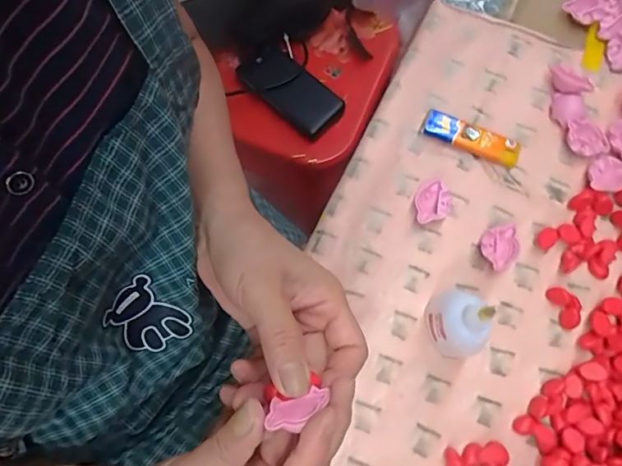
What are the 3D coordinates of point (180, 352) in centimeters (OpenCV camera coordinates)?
(-9.6, 8.8, 34.7)

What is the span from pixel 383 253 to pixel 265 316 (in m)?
0.137

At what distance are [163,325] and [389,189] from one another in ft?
0.659

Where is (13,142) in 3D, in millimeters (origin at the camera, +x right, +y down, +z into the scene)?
(-126, -38, 200)

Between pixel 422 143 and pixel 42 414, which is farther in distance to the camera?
pixel 422 143

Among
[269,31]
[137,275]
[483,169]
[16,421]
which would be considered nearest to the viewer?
[16,421]

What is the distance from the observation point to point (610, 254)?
13.92 inches

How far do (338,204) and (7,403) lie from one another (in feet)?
0.826

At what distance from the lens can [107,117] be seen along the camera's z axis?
0.811ft

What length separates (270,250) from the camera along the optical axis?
28.2cm

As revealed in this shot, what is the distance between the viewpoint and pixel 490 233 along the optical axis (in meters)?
0.358

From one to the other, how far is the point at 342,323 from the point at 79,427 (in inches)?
7.74

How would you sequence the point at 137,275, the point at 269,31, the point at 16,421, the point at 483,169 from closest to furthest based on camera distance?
the point at 16,421 → the point at 137,275 → the point at 483,169 → the point at 269,31

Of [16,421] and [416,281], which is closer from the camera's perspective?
[16,421]

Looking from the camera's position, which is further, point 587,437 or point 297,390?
point 587,437

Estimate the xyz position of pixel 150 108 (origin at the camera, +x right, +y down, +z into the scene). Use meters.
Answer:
(-0.088, -0.068, 0.259)

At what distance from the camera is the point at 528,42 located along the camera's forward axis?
41.4 cm

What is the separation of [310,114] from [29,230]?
1.632ft

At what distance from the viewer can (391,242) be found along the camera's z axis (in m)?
0.369

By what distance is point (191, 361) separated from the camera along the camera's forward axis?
1.187 feet

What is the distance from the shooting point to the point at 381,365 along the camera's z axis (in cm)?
34.3

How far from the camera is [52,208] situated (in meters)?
0.221
